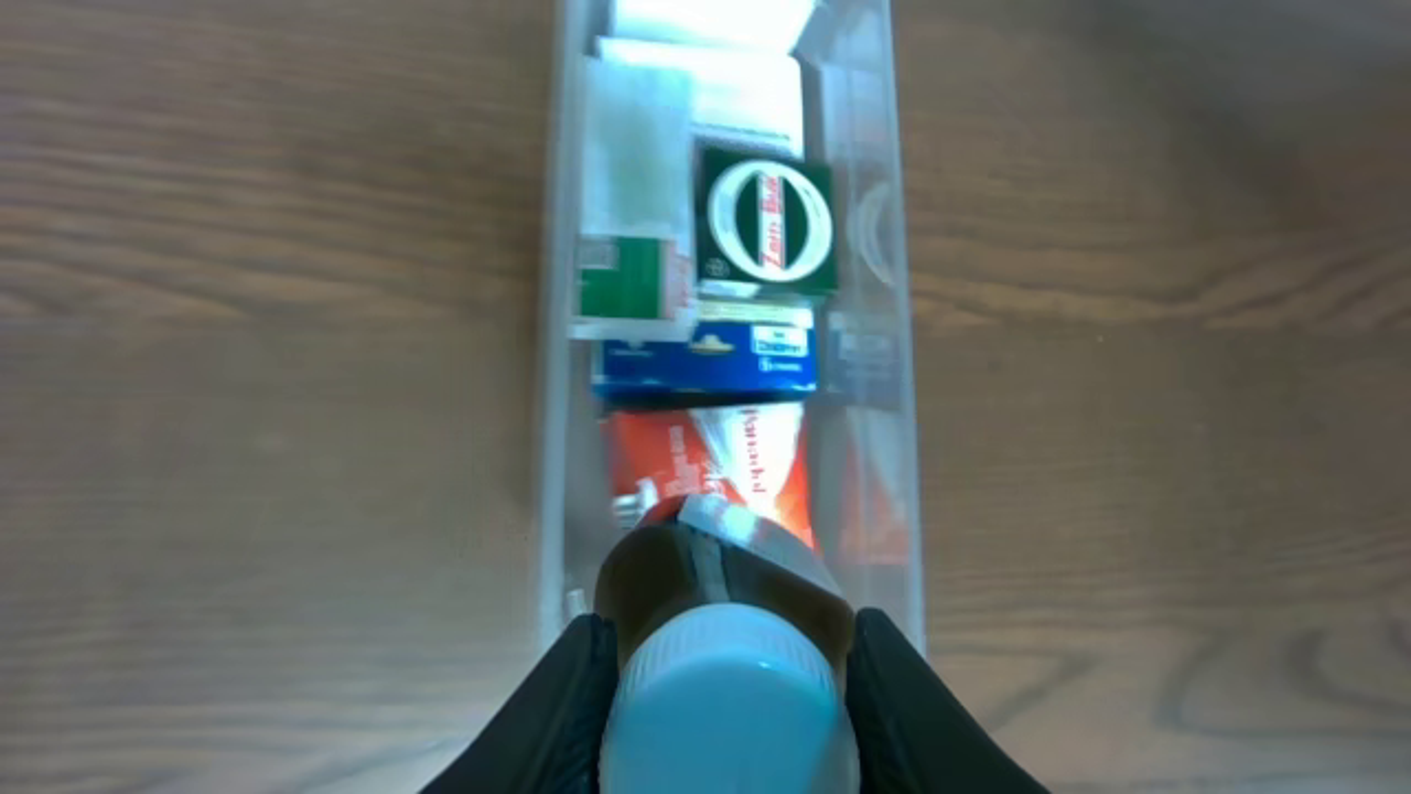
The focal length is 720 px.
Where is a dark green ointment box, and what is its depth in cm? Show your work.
Position in the image: (766, 230)
Edges: (767, 157), (767, 294)
Size in the image = 294 - 157 = 137 px
True size: about 6.3 cm
Distance from the camera = focal length * true size / size in the image = 720 * 6.3 / 137 = 33.1 cm
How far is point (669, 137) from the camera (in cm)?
30.4
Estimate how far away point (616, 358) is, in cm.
30.6
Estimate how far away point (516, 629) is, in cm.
30.9
